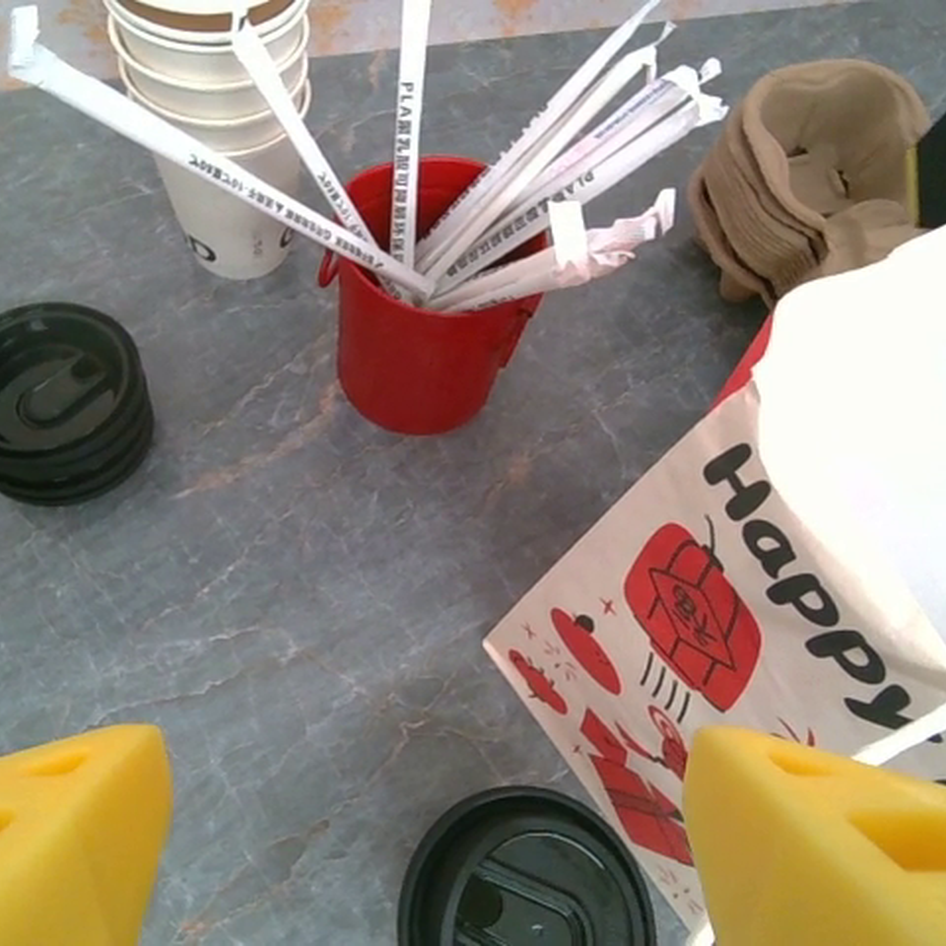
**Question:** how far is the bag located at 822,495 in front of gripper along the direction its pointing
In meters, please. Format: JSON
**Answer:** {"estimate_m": 0.064}

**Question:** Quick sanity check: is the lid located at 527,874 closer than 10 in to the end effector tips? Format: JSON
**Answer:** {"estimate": true}

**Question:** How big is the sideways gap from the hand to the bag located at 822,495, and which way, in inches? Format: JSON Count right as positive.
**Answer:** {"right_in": 3.0}

